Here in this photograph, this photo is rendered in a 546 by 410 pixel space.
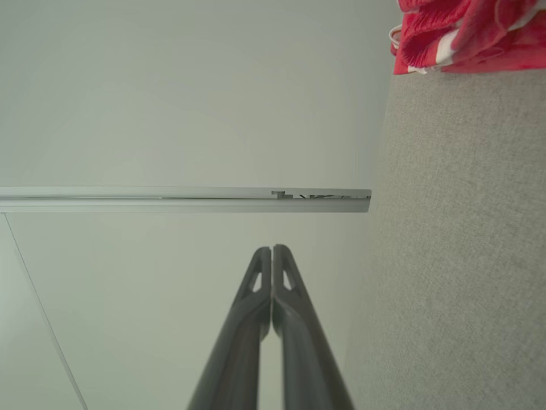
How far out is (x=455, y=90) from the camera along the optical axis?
0.218 metres

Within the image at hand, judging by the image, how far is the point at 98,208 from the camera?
77.0 cm

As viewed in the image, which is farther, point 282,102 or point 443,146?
point 282,102

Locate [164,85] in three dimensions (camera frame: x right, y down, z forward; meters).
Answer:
(-0.255, -0.278, 0.665)

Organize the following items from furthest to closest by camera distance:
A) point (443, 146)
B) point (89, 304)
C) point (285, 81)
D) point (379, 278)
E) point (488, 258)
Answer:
point (89, 304) → point (285, 81) → point (379, 278) → point (443, 146) → point (488, 258)

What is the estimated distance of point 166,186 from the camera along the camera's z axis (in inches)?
29.54

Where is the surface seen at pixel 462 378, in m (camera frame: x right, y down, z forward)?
(0.133, 0.122, 0.185)

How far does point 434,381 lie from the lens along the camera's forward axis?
215 mm

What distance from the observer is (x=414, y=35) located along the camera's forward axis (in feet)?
0.587

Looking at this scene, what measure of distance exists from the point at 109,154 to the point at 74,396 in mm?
1031

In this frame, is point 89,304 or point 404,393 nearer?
point 404,393

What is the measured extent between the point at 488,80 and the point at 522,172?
6.9 cm

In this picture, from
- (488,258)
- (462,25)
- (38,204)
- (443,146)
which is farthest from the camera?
(38,204)

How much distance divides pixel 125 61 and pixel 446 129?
68.5 cm

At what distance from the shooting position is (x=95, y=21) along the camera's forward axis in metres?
0.613

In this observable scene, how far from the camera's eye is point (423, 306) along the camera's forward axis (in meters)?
0.239

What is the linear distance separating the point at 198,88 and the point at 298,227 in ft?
1.424

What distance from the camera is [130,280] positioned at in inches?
33.66

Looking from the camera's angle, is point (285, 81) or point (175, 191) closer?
point (285, 81)

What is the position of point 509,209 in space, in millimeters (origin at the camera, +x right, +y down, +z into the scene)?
(136, 2, 160)

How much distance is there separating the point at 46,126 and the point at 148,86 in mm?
293

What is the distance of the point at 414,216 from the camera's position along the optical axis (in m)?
0.267

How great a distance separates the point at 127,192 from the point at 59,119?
231 mm
